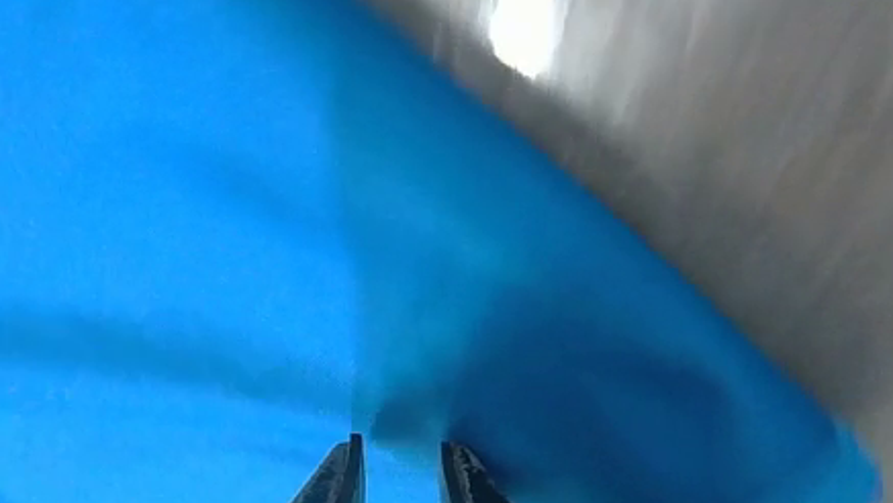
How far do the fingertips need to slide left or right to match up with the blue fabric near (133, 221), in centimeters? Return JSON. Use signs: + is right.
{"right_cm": -5}
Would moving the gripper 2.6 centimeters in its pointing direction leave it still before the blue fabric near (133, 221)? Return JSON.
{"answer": true}
